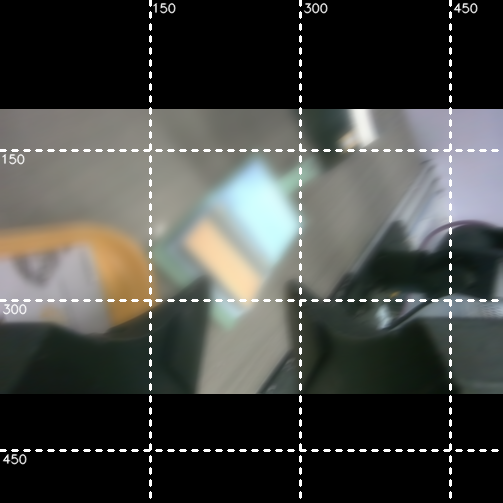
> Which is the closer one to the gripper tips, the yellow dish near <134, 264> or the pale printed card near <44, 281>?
the yellow dish
